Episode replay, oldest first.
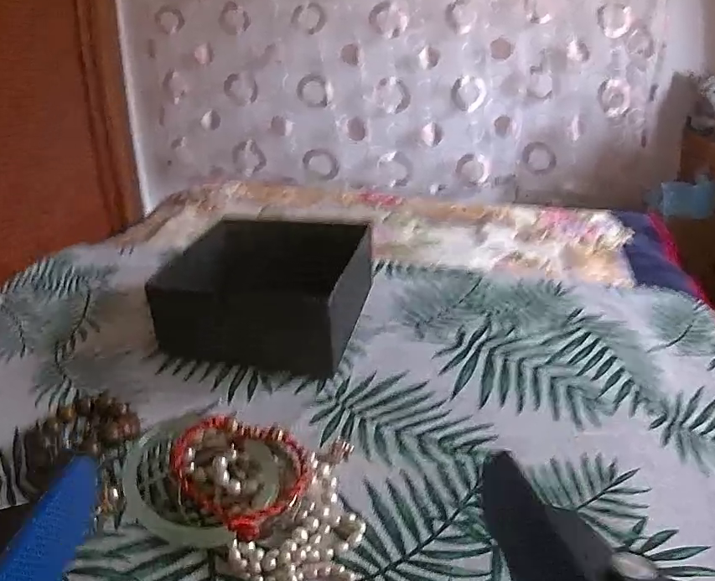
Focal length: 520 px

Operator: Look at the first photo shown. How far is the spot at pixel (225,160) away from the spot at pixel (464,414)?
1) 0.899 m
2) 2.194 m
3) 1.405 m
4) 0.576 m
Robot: 2) 2.194 m
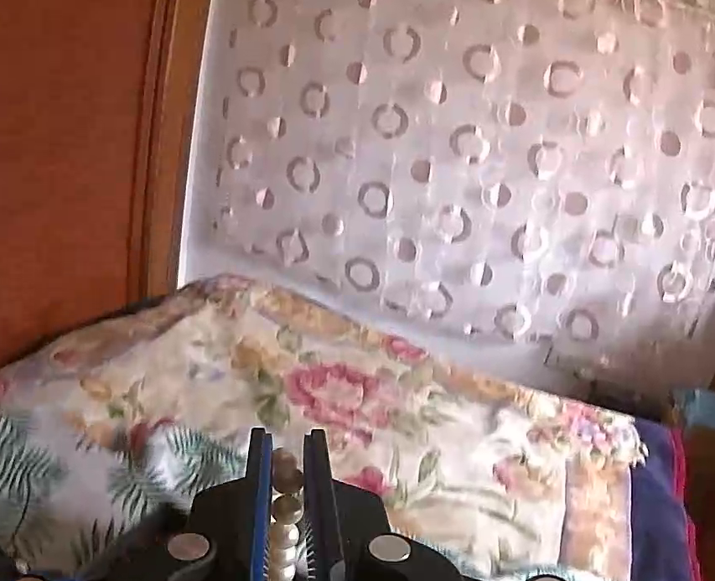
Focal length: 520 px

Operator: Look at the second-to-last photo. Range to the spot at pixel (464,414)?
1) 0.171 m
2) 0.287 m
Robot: 2) 0.287 m
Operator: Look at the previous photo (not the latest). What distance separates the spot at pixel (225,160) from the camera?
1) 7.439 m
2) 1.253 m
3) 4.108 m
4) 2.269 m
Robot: 4) 2.269 m
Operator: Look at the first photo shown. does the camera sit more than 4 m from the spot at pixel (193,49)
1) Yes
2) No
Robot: 2) No
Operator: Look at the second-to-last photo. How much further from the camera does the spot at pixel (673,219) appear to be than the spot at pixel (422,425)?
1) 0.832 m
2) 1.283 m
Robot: 2) 1.283 m
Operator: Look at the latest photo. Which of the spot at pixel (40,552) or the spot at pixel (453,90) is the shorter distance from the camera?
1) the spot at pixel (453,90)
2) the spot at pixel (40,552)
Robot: 2) the spot at pixel (40,552)
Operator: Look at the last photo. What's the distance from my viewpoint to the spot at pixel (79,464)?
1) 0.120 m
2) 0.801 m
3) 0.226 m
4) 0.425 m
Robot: 4) 0.425 m
